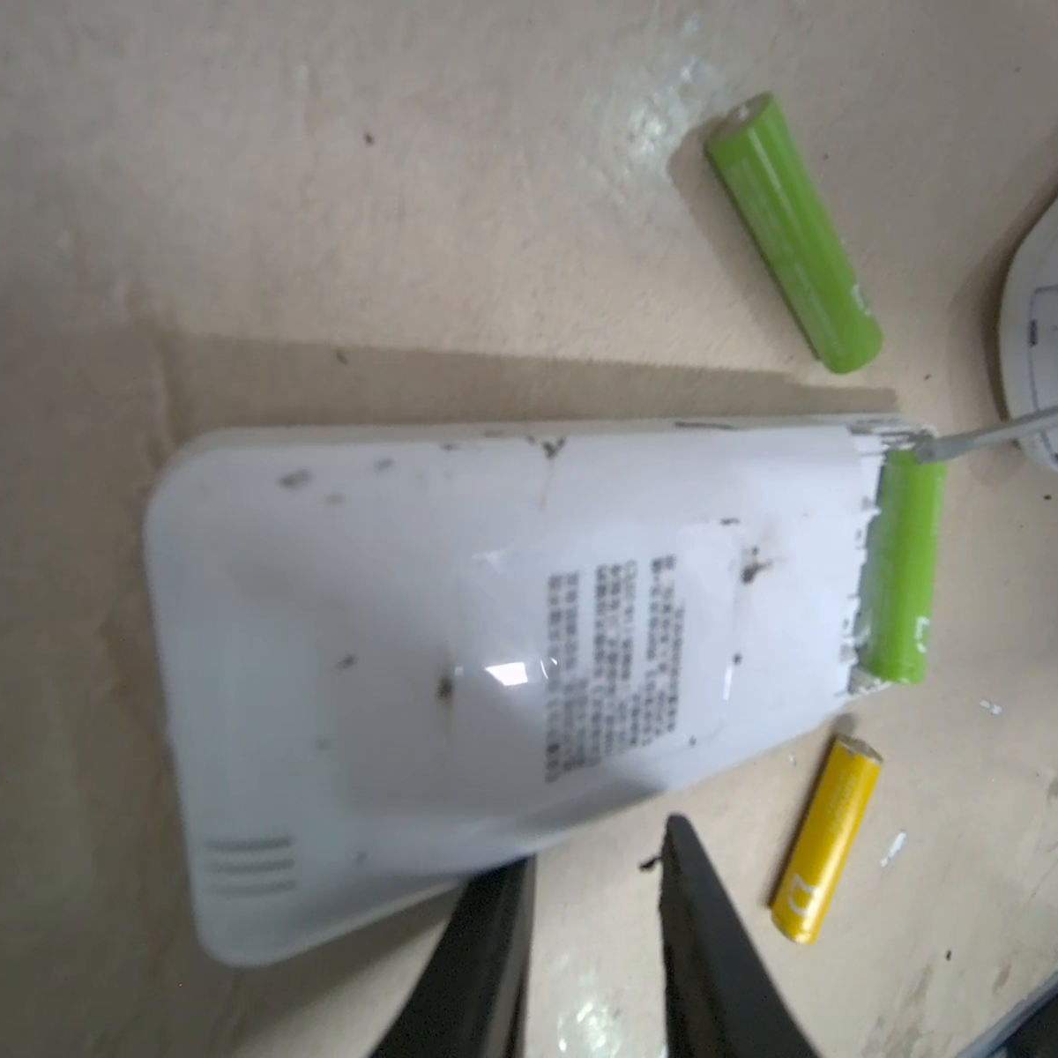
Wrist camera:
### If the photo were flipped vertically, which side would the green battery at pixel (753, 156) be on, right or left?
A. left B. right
B. right

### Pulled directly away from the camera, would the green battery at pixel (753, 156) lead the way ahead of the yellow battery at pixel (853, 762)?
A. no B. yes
A. no

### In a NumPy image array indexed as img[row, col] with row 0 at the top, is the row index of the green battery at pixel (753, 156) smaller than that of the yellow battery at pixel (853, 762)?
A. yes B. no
A. yes

